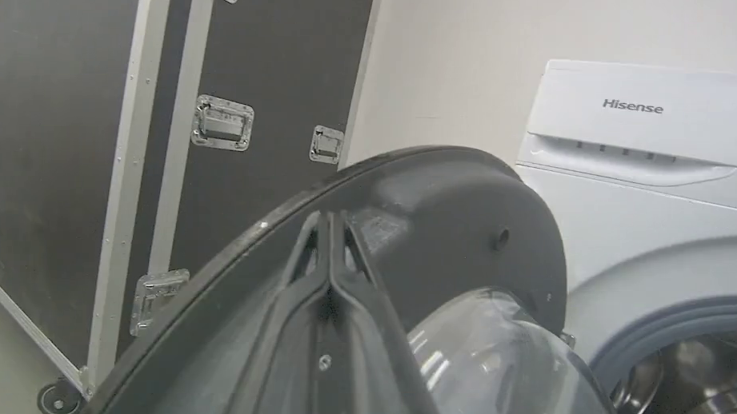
Query: Of the two, the surface at column 26, row 401 and the surface at column 53, row 164, which one is farther back?
Result: Looks like the surface at column 26, row 401.
Query: Estimate depth: the surface at column 154, row 102. In metres, please.
Result: Depth: 0.622 m.
Query: Depth of the surface at column 226, row 61 from the viewer? In metres, please.
Result: About 0.730 m.
Query: Range to the surface at column 189, row 260? In metres, please.
Result: I'd say 0.798 m.
Query: What's the depth to the surface at column 271, row 5? In metres, please.
Result: Estimated at 0.789 m.
Query: What's the distance from my viewpoint to the surface at column 33, row 248? In metres, please.
Result: Close to 0.776 m.
